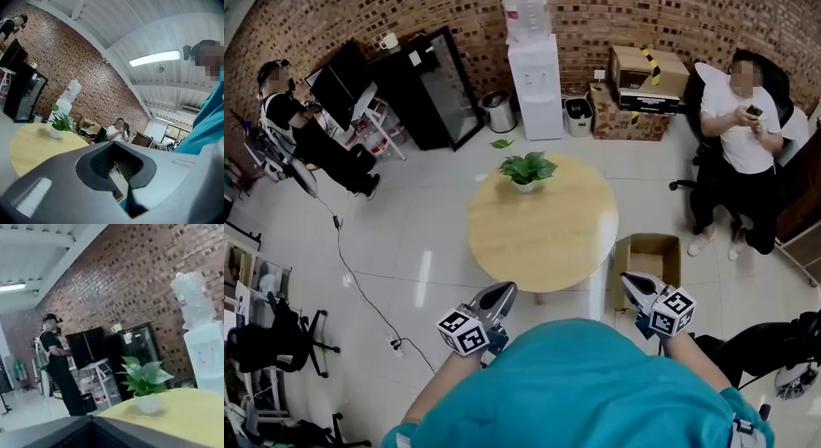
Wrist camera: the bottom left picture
### Checking: how far is the spot at pixel (95, 429) from my camera right now?
about 9.7 cm

### depth check: the spot at pixel (93, 421) beyond the spot at pixel (44, 446)?
yes

### In the actual world, the spot at pixel (95, 429) is how far from the spot at pixel (66, 434)?
about 2.3 cm

### Let me check the distance from the spot at pixel (93, 421) to the spot at pixel (146, 433).
about 3.5 cm

### what is distance of the spot at pixel (66, 434) to the camera
about 8.0 cm

### Straight-line distance, the spot at pixel (73, 421) to the spot at pixel (44, 446)?
about 3.0 cm

